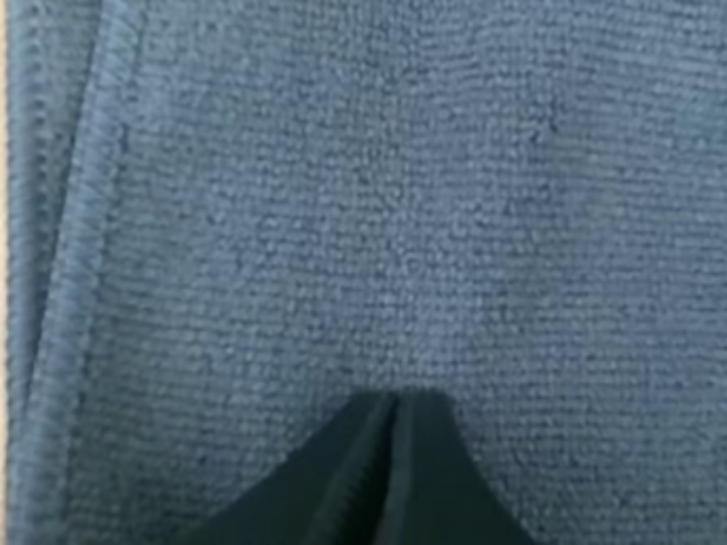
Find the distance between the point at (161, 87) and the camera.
The depth is 0.130 m.
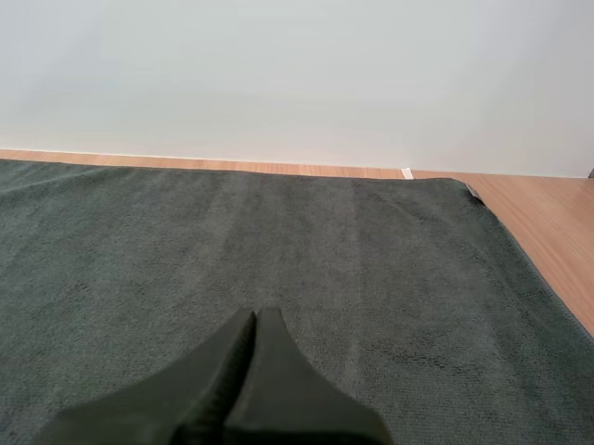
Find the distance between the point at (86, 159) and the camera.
The depth is 0.454 m.
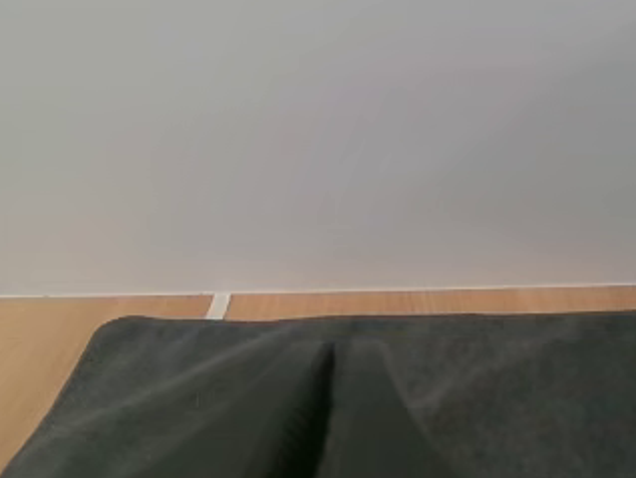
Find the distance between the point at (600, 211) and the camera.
The depth is 0.491 m.
